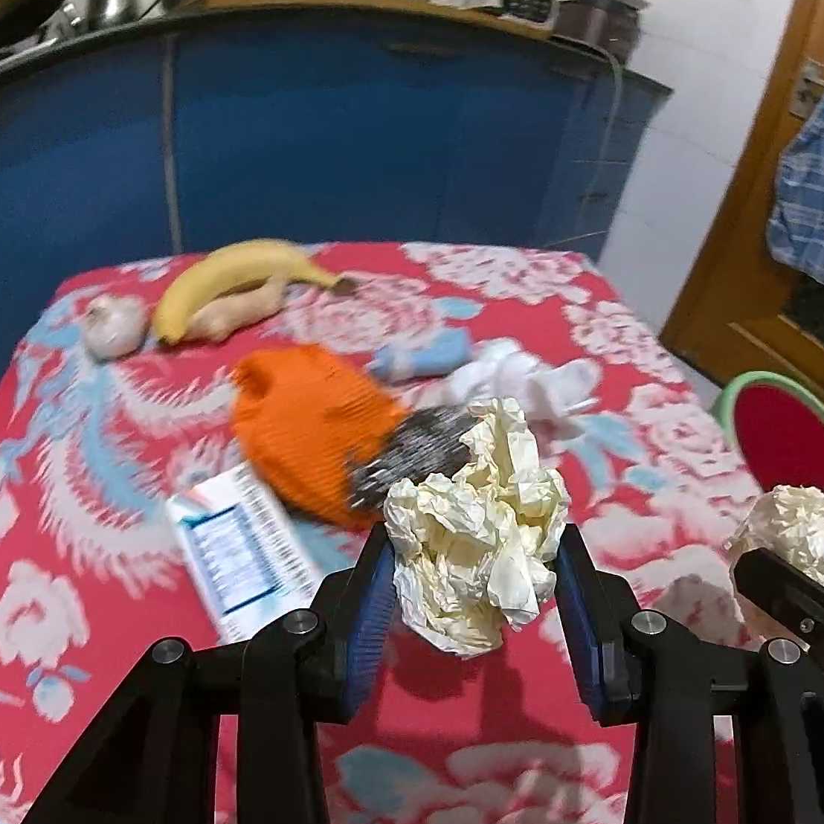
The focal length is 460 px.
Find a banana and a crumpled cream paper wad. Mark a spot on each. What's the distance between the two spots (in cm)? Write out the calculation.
Banana: at (230, 279), depth ≈ 30.6 cm
Crumpled cream paper wad: at (483, 555), depth ≈ 10.3 cm
Offset across the image ≈ 23.6 cm
Depth offset = 30.6 − 10.3 = 20.3 cm
Total distance = √(offset across the image² + depth offset²) = √(23.6² + 20.3²) = 31.1 cm
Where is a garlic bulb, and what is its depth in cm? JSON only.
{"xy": [115, 328], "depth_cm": 23.7}
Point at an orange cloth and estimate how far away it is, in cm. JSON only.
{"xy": [312, 421], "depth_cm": 19.2}
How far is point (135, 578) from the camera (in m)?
0.16
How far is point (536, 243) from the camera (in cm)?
108.4
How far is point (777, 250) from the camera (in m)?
0.98
